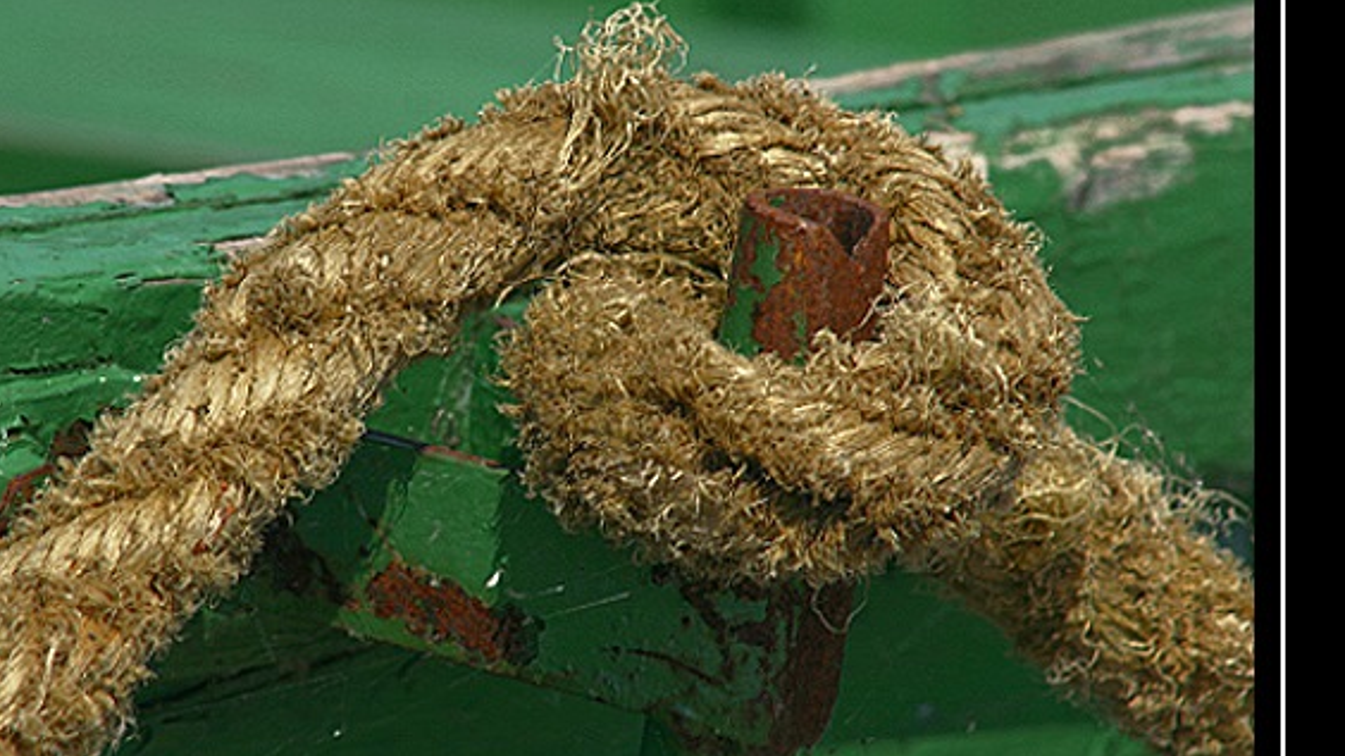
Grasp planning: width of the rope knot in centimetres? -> 10.5
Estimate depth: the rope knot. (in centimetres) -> 57.0
